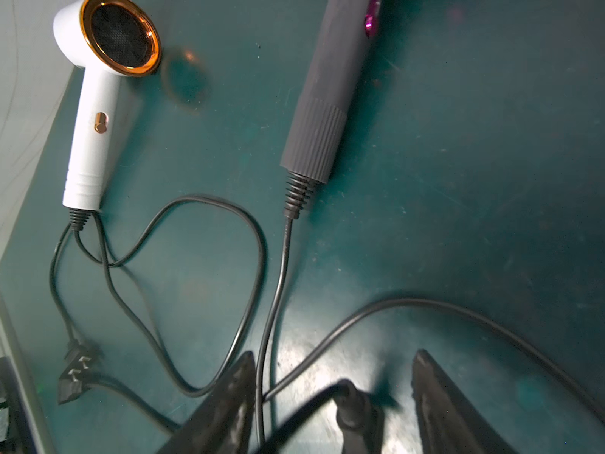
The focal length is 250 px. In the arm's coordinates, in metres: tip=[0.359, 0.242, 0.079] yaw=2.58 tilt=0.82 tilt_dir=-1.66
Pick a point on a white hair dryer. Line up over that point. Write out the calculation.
White hair dryer: pixel (106, 35)
Spot straight below the gripper: (381, 337)
Error right in the picture: about -0.290 m
Error up in the picture: about 0.284 m
Picture right, in the arm's axes = (cos(yaw), sin(yaw)) = (cos(2.58), sin(2.58)) = (-0.846, 0.533)
Picture up, in the arm's axes = (-sin(yaw), cos(yaw)) = (-0.533, -0.846)
Move = error right * picture right + error up * picture up = -0.290 * (-0.846, 0.533) + 0.284 * (-0.533, -0.846) = (0.094, -0.395) m
Target = tip + move = (0.359, 0.242) + (0.094, -0.395) = (0.453, -0.153) m
Distance to move = sqrt(0.094^2 + (-0.395)^2) = 0.406 m
Already lined up (within 0.02 m)? 0.406 >= 0.02, so no
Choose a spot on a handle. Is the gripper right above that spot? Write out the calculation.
Handle: pixel (101, 84)
Spot straight below the gripper: (381, 337)
Error right in the picture: about -0.324 m
Error up in the picture: about 0.249 m
Picture right, in the arm's axes = (cos(yaw), sin(yaw)) = (cos(2.58), sin(2.58)) = (-0.846, 0.533)
Picture up, in the arm's axes = (-sin(yaw), cos(yaw)) = (-0.533, -0.846)
Move = error right * picture right + error up * picture up = -0.324 * (-0.846, 0.533) + 0.249 * (-0.533, -0.846) = (0.141, -0.383) m
Target = tip + move = (0.359, 0.242) + (0.141, -0.383) = (0.500, -0.141) m
Distance to move = sqrt(0.141^2 + (-0.383)^2) = 0.408 m
Lined up (within 0.02 m)? 0.408 >= 0.02, so no
